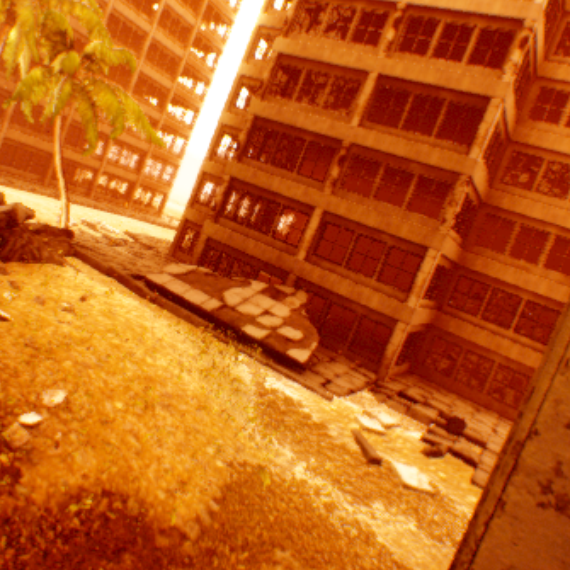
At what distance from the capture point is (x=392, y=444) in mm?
16036

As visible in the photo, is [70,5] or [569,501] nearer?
[569,501]

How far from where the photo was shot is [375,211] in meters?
22.1

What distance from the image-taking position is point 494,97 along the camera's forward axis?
20.6 metres

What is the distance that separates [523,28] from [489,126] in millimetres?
3800

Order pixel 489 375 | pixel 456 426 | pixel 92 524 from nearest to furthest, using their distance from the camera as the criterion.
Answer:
pixel 92 524, pixel 456 426, pixel 489 375

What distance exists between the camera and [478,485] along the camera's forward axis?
15.7m

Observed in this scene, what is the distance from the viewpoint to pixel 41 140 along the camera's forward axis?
1505 inches

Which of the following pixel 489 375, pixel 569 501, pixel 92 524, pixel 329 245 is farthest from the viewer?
pixel 329 245

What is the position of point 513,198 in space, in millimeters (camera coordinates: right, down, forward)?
(9931, -3942, 25005)

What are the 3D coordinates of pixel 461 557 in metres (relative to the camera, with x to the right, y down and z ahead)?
(2.34, 3.65, 7.94)

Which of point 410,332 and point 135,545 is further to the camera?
point 410,332

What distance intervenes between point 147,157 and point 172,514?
44062 mm

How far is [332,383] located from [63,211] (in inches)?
516

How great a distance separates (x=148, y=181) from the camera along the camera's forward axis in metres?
50.2

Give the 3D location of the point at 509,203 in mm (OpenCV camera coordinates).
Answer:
(9799, -3724, 25055)

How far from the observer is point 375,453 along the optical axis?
1466 cm

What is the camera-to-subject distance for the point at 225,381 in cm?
1502

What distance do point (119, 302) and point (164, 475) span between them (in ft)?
22.0

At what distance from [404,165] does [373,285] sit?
4906 mm

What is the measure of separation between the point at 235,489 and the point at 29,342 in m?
4.62

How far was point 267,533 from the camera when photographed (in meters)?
9.92

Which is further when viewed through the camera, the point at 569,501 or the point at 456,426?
the point at 456,426
